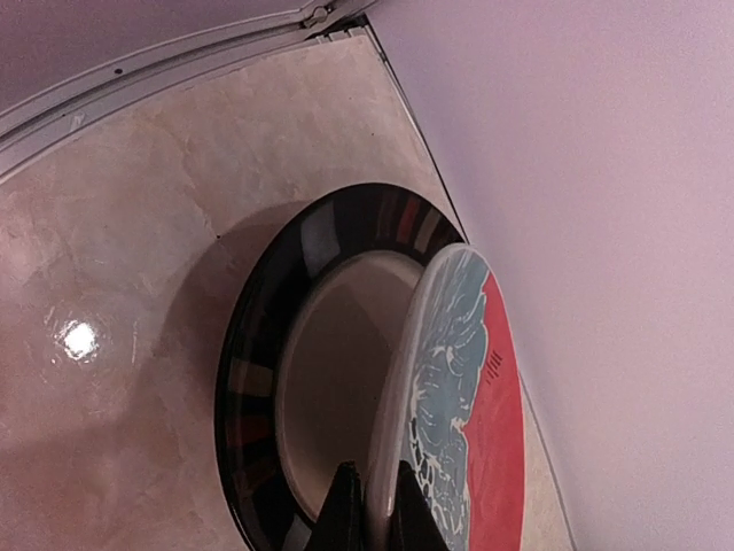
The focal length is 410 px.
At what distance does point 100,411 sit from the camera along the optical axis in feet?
0.426

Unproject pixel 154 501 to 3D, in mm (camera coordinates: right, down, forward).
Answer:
(-92, 96, 138)

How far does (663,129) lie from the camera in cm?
24.2

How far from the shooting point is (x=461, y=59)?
30.0 centimetres

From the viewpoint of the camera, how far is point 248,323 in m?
0.133

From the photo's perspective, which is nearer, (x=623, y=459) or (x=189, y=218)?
(x=189, y=218)

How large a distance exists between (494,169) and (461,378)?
22.4cm

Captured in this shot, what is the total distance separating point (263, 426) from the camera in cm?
13.7

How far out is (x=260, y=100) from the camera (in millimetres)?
210

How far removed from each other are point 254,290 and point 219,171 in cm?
8.2

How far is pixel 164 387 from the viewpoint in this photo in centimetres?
15.3

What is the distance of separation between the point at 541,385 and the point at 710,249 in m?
0.277

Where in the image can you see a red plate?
(487, 436)

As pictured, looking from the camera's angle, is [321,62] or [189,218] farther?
[321,62]

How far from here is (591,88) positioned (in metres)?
0.258

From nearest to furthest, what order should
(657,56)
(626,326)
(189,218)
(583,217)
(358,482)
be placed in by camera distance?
(358,482)
(189,218)
(657,56)
(583,217)
(626,326)

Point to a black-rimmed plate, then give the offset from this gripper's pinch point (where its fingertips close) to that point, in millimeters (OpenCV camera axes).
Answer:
(247, 380), offset (-43, -15, 38)

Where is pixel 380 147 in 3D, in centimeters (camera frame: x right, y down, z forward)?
(0.9, -9.4, 28.7)

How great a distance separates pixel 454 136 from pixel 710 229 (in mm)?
249
